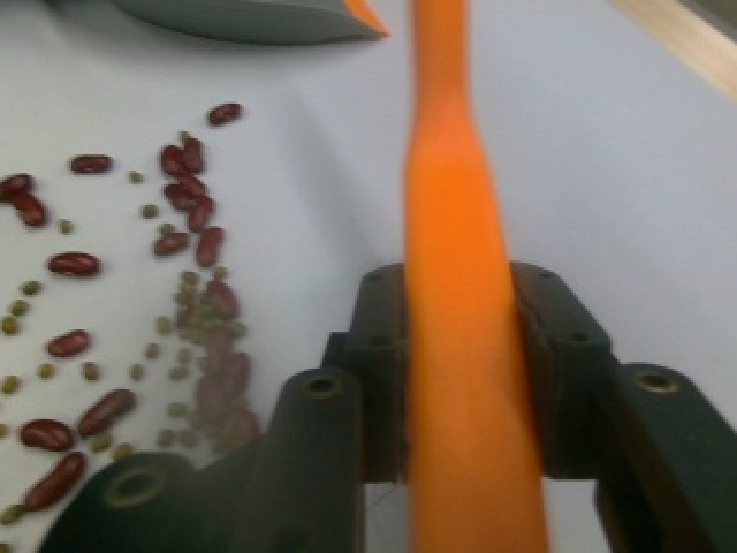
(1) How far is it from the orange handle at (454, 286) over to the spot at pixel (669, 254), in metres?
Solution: 0.155 m
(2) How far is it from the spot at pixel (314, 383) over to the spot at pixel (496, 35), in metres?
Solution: 0.267 m
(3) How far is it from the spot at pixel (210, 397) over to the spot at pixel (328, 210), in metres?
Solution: 0.082 m
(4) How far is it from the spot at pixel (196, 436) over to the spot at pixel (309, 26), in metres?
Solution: 0.198 m
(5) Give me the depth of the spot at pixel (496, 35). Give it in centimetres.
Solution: 27.6 cm
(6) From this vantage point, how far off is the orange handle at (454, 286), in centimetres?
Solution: 8.5 cm
